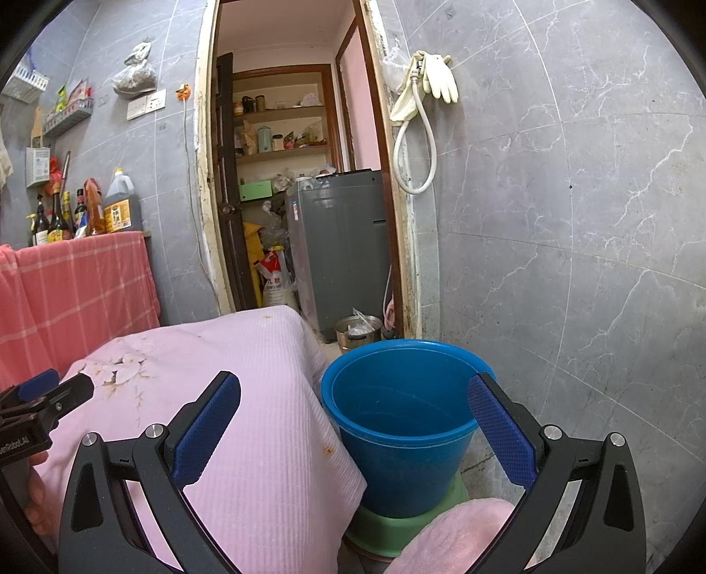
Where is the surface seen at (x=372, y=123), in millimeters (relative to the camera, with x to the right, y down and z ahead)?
(137, -1040, 1421)

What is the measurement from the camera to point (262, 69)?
1.593 meters

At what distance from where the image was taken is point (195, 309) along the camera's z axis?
0.856m

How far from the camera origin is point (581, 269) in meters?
0.436

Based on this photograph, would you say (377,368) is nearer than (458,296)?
Yes

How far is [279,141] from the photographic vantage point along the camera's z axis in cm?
191.2

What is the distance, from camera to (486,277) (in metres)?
0.784

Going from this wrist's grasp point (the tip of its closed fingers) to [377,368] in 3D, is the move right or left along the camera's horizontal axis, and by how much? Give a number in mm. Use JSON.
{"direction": "right", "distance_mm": 51}

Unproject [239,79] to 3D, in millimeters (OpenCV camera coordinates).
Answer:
(-910, -1775, 1575)

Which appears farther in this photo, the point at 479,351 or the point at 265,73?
the point at 265,73

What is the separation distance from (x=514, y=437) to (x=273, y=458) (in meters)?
0.179

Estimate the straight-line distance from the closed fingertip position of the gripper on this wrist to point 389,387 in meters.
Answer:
0.422

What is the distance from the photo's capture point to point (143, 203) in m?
0.705

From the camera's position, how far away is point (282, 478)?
0.545ft

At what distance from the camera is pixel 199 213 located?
2.593 feet

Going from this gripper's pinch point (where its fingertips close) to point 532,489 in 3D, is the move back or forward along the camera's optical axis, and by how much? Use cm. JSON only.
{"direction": "back", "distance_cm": 8.8}

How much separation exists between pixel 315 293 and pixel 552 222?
1.085m

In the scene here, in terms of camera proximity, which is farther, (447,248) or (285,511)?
(447,248)

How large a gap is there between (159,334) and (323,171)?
6.402 ft

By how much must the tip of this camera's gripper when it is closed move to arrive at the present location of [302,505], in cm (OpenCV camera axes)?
(-3.7, 12.3, 2.8)

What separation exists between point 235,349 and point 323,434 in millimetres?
158

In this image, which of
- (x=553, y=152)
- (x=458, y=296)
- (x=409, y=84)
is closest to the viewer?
(x=553, y=152)

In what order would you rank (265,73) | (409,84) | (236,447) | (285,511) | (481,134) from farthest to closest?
(265,73) → (409,84) → (481,134) → (236,447) → (285,511)

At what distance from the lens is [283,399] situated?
24.0 cm

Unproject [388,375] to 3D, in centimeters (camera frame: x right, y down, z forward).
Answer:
(7.6, 15.9, 51.2)

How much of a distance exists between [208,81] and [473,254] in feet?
3.827

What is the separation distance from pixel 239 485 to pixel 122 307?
0.661 metres
